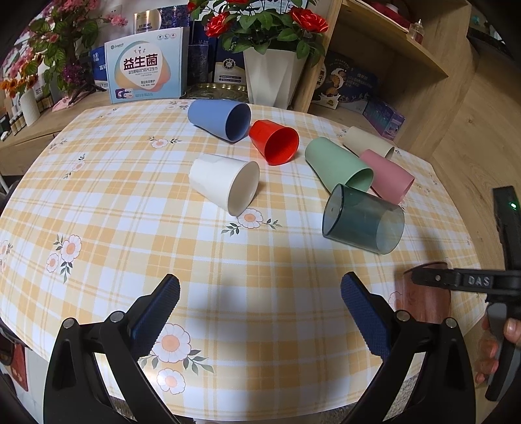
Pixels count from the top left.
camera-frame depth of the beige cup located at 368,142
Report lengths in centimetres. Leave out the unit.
34.2

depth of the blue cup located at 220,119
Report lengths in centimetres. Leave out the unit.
28.5

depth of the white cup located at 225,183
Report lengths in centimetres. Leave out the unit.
19.5

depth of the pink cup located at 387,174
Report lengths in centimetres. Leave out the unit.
28.2

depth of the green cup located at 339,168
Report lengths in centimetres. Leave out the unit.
25.0

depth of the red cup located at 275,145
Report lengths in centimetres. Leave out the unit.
32.0

